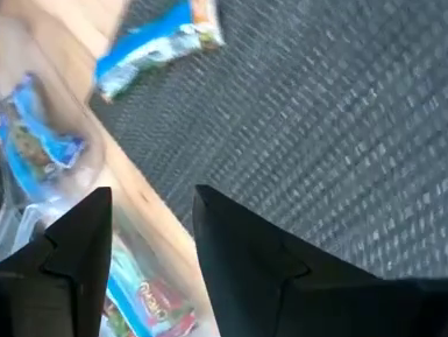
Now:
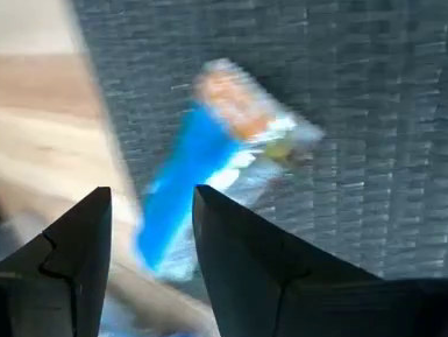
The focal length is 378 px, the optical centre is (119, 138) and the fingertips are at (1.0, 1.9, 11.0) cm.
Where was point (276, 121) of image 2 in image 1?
[211, 22]
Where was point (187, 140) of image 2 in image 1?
[170, 13]
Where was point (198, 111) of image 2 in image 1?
[184, 3]
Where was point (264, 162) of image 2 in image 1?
[196, 41]
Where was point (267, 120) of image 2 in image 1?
[209, 23]
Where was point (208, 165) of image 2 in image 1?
[174, 30]
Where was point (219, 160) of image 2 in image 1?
[179, 26]
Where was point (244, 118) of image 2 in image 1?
[202, 16]
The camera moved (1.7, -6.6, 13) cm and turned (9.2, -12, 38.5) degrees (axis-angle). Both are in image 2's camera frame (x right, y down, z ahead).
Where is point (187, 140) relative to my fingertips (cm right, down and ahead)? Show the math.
In image 1: (170, 13)
Lens distortion: small
Corrected for the turn = (170, 13) rotated by (-9.2, 12, -38.5) degrees = (174, 41)
Disparity in y = 41 - 140 = -99 px
Pixels from centre = 41 - 138 = -97 px
Depth = (focal length × move down - pixels from centre × move ahead) / disparity = (378 × (-6.6) - (-97) × 13) / (-99) = (-2494.8 - (-1261)) / (-99) = -1233.8 / (-99) = 12.5 cm
Right of the camera = (x - centre x) × depth / focal length = (187 - 119) × 12.5 / 378 = 2.2 cm
Down from the camera = (y - centre y) × depth / focal length = (140 - 138) × 12.5 / 378 = 0.1 cm
Offset = (right, down, depth) - fingertips = (2.2, 0.1, 12.5) - (1.0, 1.9, 11.0) = (1.2, -1.8, 1.5) cm
Is that point where the fingertips would close? no
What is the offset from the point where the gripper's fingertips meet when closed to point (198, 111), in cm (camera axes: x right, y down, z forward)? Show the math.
In image 1: (184, 3)
Lens distortion: small
Corrected for the turn = (184, 3) rotated by (-9.2, 12, -38.5) degrees = (179, 25)
Disparity in y = 25 - 111 = -86 px
Pixels from centre = 25 - 138 = -113 px
Depth = (focal length × move down - pixels from centre × move ahead) / disparity = (378 × (-6.6) - (-113) × 13) / (-86) = (-2494.8 - (-1469)) / (-86) = -1025.8 / (-86) = 11.9 cm
Right of the camera = (x - centre x) × depth / focal length = (198 - 119) × 11.9 / 378 = 2.5 cm
Down from the camera = (y - centre y) × depth / focal length = (111 - 138) × 11.9 / 378 = -0.8 cm
Offset = (right, down, depth) - fingertips = (2.5, -0.8, 11.9) - (1.0, 1.9, 11.0) = (1.5, -2.7, 0.9) cm
Is that point where the fingertips would close? no
